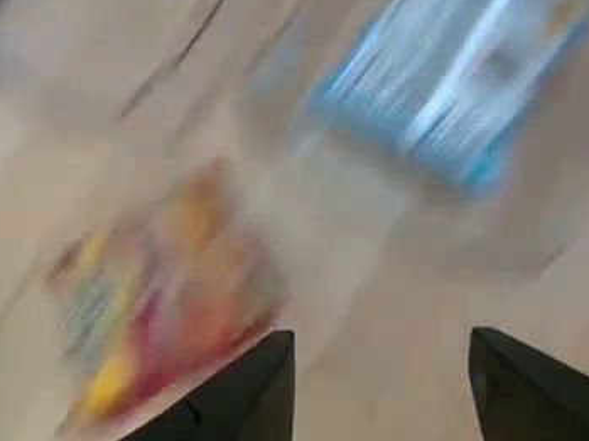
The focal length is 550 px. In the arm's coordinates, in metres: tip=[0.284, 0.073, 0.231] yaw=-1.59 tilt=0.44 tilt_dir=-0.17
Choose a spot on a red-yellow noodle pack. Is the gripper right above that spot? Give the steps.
Red-yellow noodle pack: pixel (164, 303)
Spot straight below the gripper: (319, 311)
Gap right in the image ≈ -0.077 m
Gap up in the image ≈ 0.007 m
Image right, in the arm's axes = (cos(yaw), sin(yaw)) = (cos(-1.59), sin(-1.59)) = (-0.019, -1.000)
Image up, in the arm's axes = (-sin(yaw), cos(yaw)) = (1.000, -0.019)
Move = gap right * image right + gap up * image up = -0.077 * (-0.019, -1.000) + 0.007 * (1.000, -0.019) = (0.008, 0.077) m
New position = tip + move = (0.284, 0.073) + (0.008, 0.077) = (0.292, 0.150) m
Length of the move = sqrt(0.008^2 + 0.077^2) = 0.077 m
Lined up (within 0.02 m)? 0.077 >= 0.02, so no
